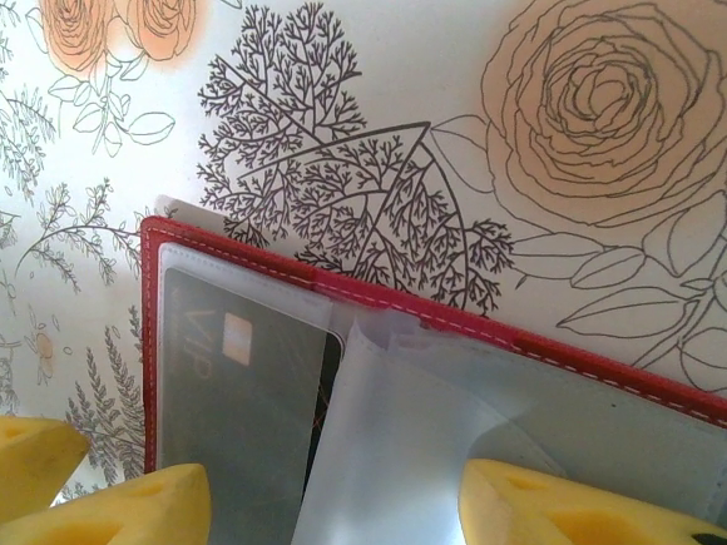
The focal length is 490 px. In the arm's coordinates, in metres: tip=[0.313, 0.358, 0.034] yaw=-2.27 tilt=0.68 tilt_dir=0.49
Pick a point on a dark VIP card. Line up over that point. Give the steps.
Dark VIP card: at (248, 372)
Spot straight below the gripper: (349, 473)
Gap right in the image ≈ -0.030 m
Gap up in the image ≈ 0.014 m
Image right, in the arm's axes = (cos(yaw), sin(yaw)) = (cos(-2.27), sin(-2.27)) = (-0.644, -0.765)
Image up, in the arm's axes = (-sin(yaw), cos(yaw)) = (0.765, -0.644)
Move = gap right * image right + gap up * image up = -0.030 * (-0.644, -0.765) + 0.014 * (0.765, -0.644) = (0.030, 0.014) m
New position = tip + move = (0.313, 0.358) + (0.030, 0.014) = (0.343, 0.372) m
Distance to move = sqrt(0.030^2 + 0.014^2) = 0.033 m
Lined up before the move (within 0.02 m)? 0.033 >= 0.02, so no
